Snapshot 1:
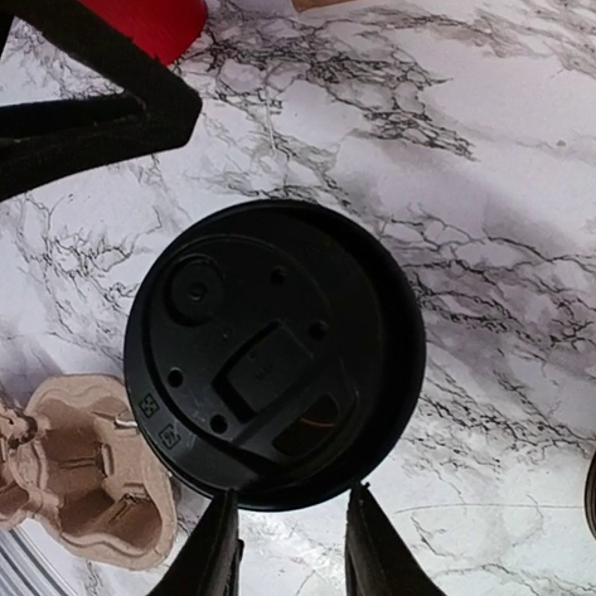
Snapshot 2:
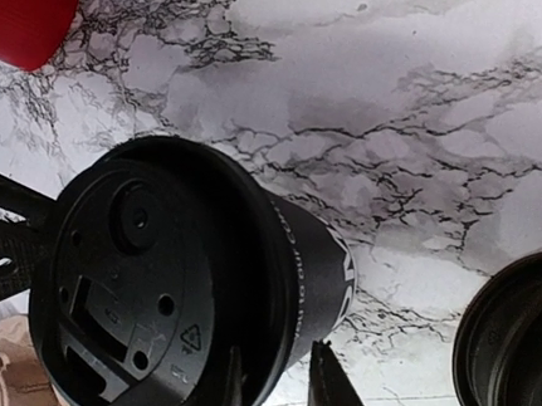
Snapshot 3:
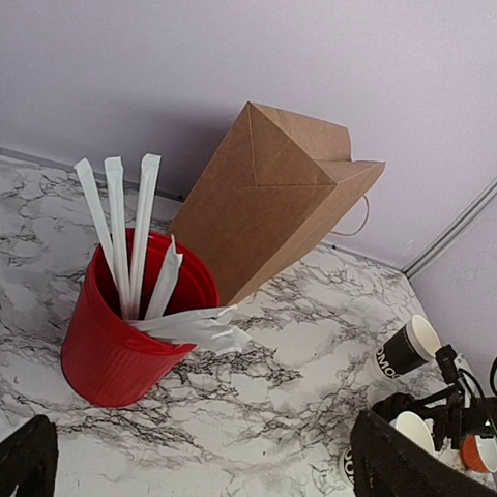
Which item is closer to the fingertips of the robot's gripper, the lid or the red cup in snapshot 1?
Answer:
the lid
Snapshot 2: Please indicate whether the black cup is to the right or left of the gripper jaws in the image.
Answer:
left
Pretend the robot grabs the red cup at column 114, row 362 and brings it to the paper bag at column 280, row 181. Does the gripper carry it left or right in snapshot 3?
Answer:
right
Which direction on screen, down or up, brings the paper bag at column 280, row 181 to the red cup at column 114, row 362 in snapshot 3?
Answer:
down
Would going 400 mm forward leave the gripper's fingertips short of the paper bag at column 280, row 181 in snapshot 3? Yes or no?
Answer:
no
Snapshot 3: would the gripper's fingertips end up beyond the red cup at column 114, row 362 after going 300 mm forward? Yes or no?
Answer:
yes
